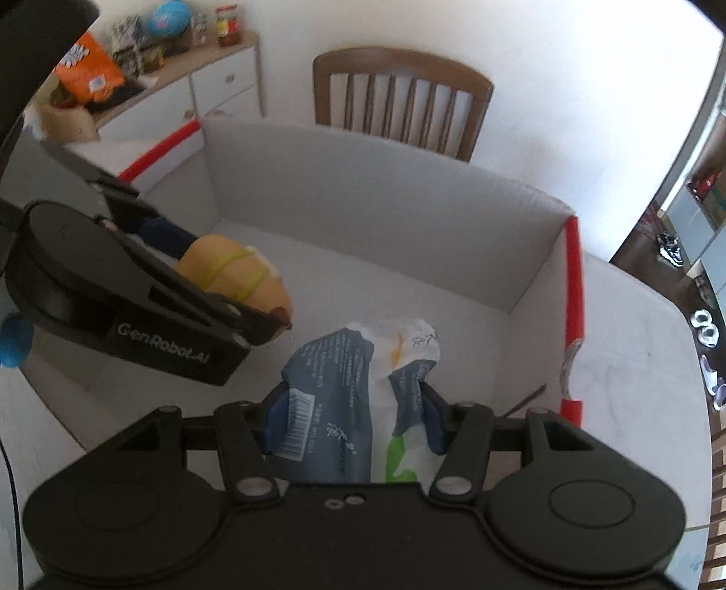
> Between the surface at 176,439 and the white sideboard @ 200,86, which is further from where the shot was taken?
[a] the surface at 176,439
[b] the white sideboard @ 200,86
[b] the white sideboard @ 200,86
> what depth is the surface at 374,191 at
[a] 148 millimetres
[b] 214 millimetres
[b] 214 millimetres
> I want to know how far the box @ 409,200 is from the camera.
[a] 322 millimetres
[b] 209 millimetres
[b] 209 millimetres
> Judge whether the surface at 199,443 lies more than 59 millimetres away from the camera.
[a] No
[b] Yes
[b] Yes
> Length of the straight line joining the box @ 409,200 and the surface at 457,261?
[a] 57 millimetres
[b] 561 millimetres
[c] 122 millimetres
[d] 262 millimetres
[a] 57 millimetres
